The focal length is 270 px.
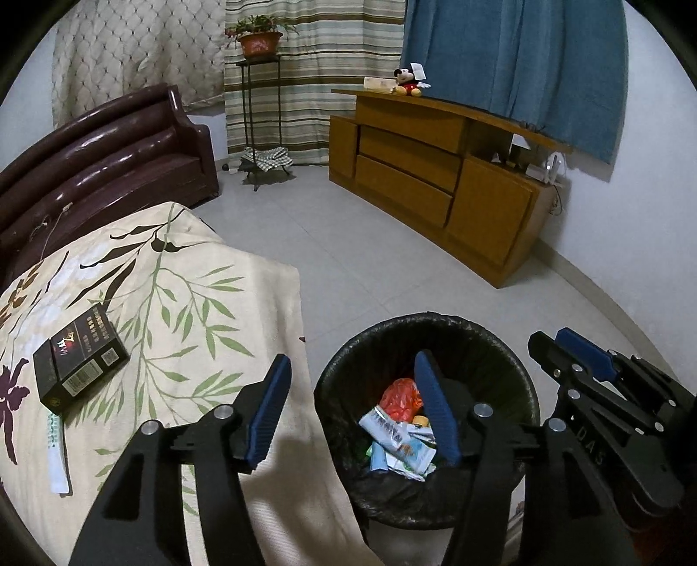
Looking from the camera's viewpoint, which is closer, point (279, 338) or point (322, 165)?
point (279, 338)

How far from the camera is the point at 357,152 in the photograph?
4.772 feet

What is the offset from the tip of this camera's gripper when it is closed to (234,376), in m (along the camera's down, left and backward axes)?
(0.014, 0.069, -0.009)

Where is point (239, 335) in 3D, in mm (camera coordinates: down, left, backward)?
(28, 74, -163)

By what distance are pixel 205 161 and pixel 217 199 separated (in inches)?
11.75

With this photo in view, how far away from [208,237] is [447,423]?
0.340m

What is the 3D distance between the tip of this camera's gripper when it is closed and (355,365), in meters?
0.187

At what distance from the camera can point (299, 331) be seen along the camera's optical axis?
0.718 ft

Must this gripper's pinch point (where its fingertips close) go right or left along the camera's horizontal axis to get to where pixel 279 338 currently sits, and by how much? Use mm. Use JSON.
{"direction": "left", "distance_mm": 51}

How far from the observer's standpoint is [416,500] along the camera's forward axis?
20.4 centimetres

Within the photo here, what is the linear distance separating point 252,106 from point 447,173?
1.548 metres

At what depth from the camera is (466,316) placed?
3.224 ft

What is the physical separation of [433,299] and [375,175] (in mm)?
818

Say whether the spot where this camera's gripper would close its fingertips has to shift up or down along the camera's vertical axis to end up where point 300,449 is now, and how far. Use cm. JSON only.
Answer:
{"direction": "down", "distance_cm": 4.9}

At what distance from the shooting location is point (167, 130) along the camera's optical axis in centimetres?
140.8

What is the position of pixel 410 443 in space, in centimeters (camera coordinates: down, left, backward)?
(18.0, -6.9, -27.7)

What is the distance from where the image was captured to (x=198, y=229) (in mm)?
332

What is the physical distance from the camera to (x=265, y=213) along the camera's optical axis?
1.480 meters

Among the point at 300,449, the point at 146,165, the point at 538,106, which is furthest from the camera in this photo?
the point at 146,165

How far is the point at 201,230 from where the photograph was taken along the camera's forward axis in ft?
1.088

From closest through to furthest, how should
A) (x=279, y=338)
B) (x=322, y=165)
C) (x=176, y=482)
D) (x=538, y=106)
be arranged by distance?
(x=176, y=482) → (x=279, y=338) → (x=538, y=106) → (x=322, y=165)

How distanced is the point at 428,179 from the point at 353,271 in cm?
56.6

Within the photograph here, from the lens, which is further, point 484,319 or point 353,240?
point 353,240

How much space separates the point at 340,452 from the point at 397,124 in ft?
4.295

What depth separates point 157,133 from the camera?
4.527 feet

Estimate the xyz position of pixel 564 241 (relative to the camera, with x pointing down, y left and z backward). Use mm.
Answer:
(-289, -1201, -1137)

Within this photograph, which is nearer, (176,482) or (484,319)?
(176,482)
